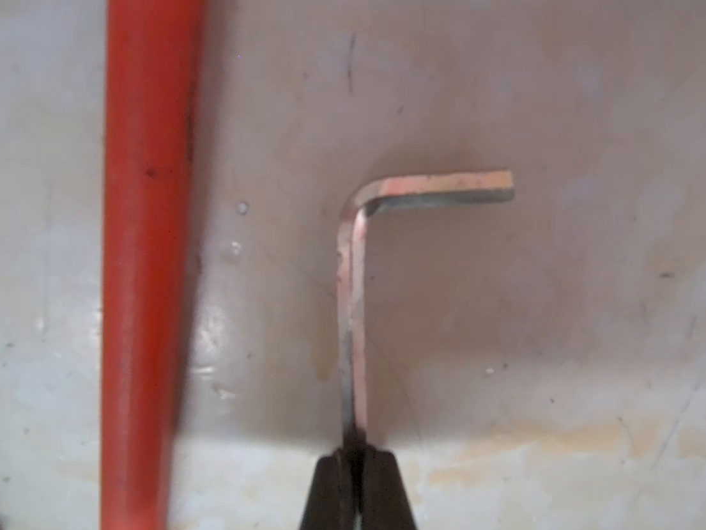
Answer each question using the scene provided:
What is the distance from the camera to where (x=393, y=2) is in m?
0.073

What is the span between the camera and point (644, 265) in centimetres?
9.5

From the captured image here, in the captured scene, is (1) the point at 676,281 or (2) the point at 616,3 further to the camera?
(1) the point at 676,281

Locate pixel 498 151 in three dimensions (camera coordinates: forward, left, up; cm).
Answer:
(8.4, -2.8, 2.1)

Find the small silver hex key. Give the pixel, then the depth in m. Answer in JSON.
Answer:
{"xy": [354, 298], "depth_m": 0.092}

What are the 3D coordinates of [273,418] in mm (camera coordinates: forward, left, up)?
(102, 19, -33)

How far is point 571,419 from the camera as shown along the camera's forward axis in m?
0.108

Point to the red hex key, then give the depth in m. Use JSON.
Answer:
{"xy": [145, 198], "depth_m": 0.071}

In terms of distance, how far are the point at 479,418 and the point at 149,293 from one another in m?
0.079

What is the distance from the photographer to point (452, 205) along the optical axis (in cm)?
8.7

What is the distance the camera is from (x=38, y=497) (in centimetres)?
10.5

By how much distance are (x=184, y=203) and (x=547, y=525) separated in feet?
0.397

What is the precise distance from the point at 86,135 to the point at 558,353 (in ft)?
0.353

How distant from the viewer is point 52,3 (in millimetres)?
70

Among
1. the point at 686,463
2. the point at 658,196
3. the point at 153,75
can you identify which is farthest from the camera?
the point at 686,463

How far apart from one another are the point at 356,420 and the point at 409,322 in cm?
2.7

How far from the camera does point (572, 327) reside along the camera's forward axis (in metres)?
0.099

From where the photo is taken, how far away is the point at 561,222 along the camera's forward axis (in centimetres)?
9.0

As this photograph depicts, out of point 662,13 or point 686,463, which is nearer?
point 662,13
